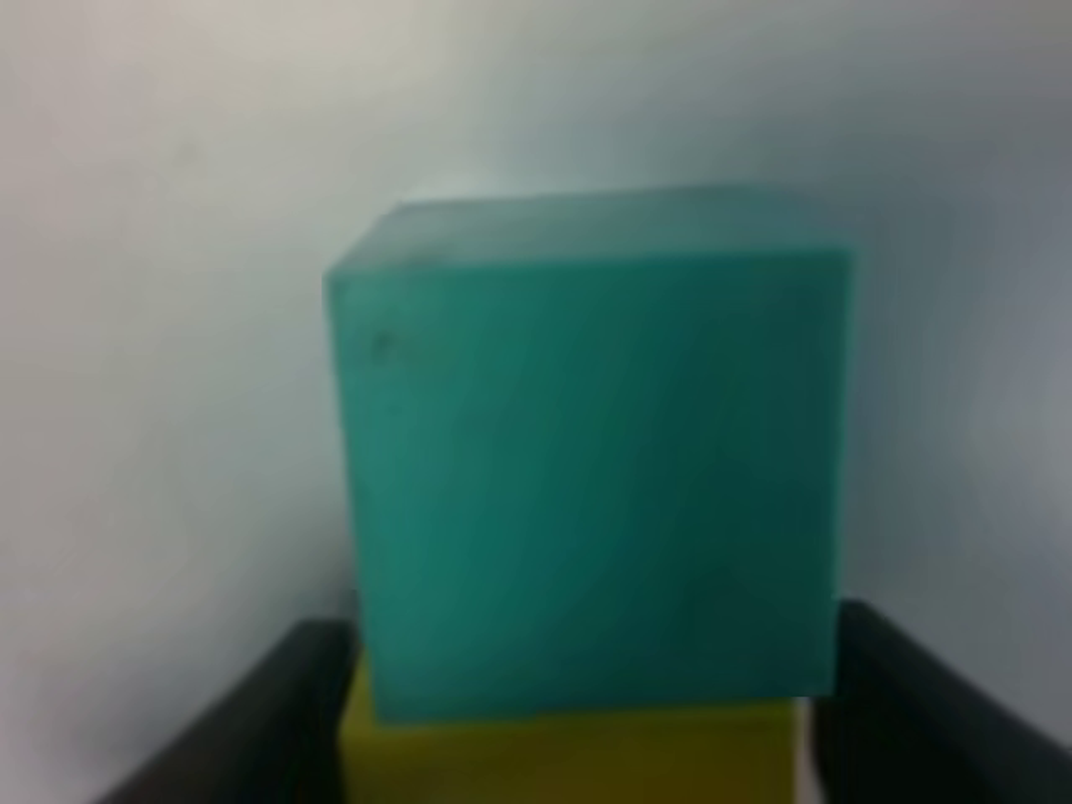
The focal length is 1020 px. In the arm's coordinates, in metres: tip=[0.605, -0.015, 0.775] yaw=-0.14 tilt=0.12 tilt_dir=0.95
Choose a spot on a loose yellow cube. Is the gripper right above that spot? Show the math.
Loose yellow cube: at (568, 764)
Going straight down, the gripper lands at: (560, 657)
Gap right in the image ≈ -0.002 m
Gap up in the image ≈ 0.002 m
Image right, in the arm's axes = (cos(yaw), sin(yaw)) = (cos(-0.14), sin(-0.14)) = (0.990, -0.140)
Image up, in the arm's axes = (-sin(yaw), cos(yaw)) = (0.140, 0.990)
Move = gap right × image right + gap up × image up = -0.002 × (0.990, -0.140) + 0.002 × (0.140, 0.990) = (-0.002, 0.002) m
New position = tip + move = (0.605, -0.015) + (-0.002, 0.002) = (0.603, -0.013) m
Length of the move = √((-0.002)² + 0.002²) = 0.003 m
Lined up (within 0.02 m)? 0.003 < 0.02, so yes
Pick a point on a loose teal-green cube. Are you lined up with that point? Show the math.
Loose teal-green cube: at (587, 484)
Going straight down, the gripper lands at: (560, 657)
Gap right in the image ≈ -0.001 m
Gap up in the image ≈ 0.030 m
Image right, in the arm's axes = (cos(yaw), sin(yaw)) = (cos(-0.14), sin(-0.14)) = (0.990, -0.140)
Image up, in the arm's axes = (-sin(yaw), cos(yaw)) = (0.140, 0.990)
Move = gap right × image right + gap up × image up = -0.001 × (0.990, -0.140) + 0.030 × (0.140, 0.990) = (0.003, 0.030) m
New position = tip + move = (0.605, -0.015) + (0.003, 0.030) = (0.608, 0.015) m
Length of the move = √(0.003² + 0.030²) = 0.030 m
Lined up (within 0.02 m)? 0.030 ≥ 0.02, so no
